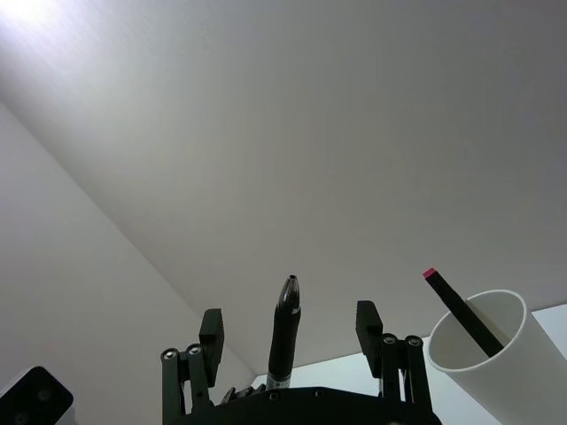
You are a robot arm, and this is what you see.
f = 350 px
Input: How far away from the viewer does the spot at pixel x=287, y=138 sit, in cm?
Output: 48.0 cm
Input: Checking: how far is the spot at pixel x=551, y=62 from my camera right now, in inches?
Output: 11.4 in
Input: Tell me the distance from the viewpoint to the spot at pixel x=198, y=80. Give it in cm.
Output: 50.3 cm
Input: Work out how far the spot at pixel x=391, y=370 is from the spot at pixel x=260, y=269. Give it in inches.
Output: 20.9 in
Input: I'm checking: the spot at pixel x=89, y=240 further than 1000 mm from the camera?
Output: No
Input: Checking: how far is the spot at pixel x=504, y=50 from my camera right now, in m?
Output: 0.301 m
